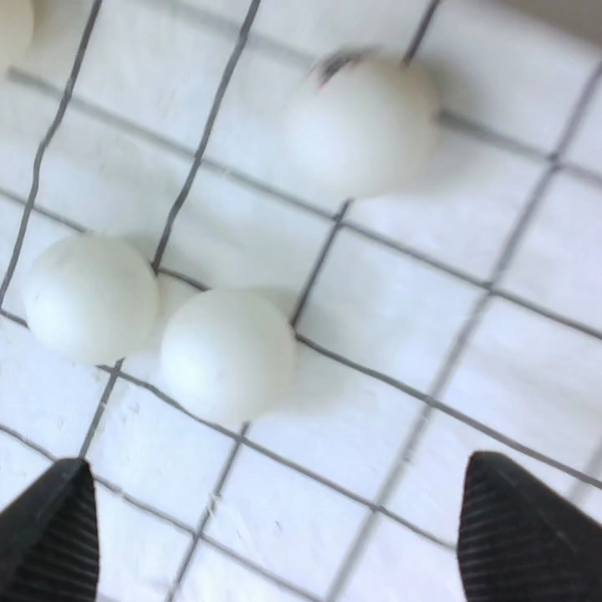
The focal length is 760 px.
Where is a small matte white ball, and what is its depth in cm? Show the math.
Location: (90, 287)
Opposite edges: (24, 299), (158, 299)
Apparent size = 158 - 24 = 134 px
Physical size ≈ 4.0 cm
Distance = focal length * physical size / apparent size = 760 * 4.0 / 134 = 22.7 cm
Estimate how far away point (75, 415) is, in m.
0.262
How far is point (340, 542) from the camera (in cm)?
24.6
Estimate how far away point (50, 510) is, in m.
0.097
